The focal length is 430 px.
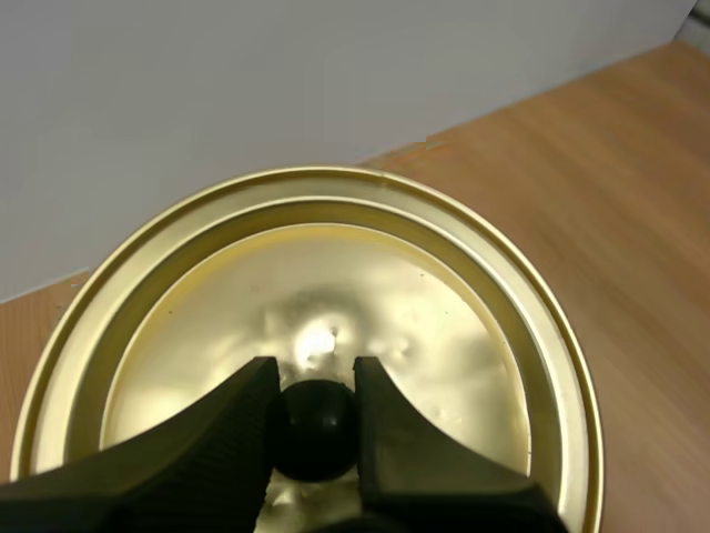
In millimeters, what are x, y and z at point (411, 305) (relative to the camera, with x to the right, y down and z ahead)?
(17, 15, 156)

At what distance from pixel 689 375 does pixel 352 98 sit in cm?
37.3

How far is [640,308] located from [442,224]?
31.9cm

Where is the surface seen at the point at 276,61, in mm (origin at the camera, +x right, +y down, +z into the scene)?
(-67, -158, 334)

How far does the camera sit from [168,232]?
0.151 m

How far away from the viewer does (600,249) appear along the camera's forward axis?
1.367 feet

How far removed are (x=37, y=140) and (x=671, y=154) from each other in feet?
2.002

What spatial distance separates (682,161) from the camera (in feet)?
1.592

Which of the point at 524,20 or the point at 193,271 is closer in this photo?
the point at 193,271

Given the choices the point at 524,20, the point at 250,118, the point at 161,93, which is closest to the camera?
the point at 161,93

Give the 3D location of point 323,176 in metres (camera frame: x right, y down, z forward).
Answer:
(-0.015, -0.033, 0.161)

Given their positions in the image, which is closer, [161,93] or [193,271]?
[193,271]

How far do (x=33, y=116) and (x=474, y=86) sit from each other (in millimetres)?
405

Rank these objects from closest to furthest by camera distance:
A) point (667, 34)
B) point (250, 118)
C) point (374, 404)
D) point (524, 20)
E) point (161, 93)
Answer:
point (374, 404), point (161, 93), point (250, 118), point (524, 20), point (667, 34)

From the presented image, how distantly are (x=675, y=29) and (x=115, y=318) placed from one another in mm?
792

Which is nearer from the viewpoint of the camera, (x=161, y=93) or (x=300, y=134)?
(x=161, y=93)

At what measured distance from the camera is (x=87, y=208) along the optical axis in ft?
1.127

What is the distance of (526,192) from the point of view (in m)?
0.455

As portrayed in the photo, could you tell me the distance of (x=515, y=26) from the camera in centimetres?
43.9

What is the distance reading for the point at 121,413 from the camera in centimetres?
14.1

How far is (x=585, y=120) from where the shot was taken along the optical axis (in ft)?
1.708

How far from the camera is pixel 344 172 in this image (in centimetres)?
16.0

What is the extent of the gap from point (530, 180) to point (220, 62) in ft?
1.080
